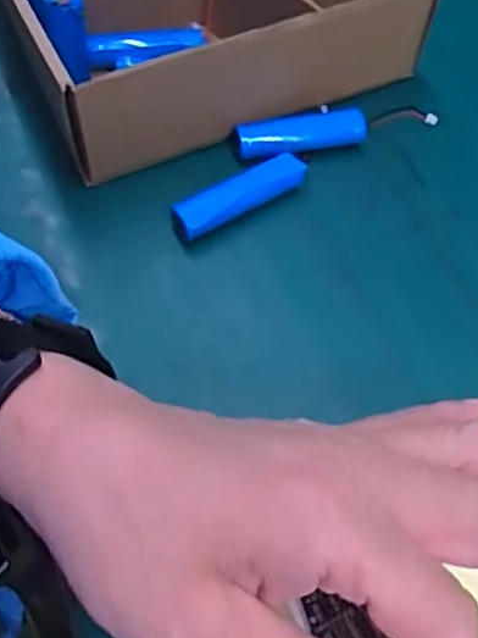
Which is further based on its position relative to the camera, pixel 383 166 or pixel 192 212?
pixel 383 166

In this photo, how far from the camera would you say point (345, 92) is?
1.282 feet

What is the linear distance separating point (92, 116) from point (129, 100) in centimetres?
1.8

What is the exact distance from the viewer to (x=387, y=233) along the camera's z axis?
0.36 meters

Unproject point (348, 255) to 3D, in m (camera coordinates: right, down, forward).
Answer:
(0.052, -0.031, 0.354)

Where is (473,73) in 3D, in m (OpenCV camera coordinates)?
(0.140, -0.146, 0.427)

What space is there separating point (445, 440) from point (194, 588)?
0.256 feet

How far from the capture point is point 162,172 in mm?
374

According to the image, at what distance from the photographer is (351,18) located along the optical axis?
34.6 cm

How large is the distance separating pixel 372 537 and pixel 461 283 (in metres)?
0.20

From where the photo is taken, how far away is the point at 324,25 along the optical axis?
1.112 feet

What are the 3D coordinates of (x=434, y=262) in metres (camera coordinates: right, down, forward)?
(0.094, -0.028, 0.357)

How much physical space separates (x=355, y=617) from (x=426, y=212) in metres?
0.20

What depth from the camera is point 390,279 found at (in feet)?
1.15

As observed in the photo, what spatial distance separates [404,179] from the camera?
376mm

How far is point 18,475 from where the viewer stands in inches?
8.00

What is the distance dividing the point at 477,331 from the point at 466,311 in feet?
0.04

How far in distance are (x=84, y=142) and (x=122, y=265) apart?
6.0 cm

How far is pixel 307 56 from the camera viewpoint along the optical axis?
1.149 feet
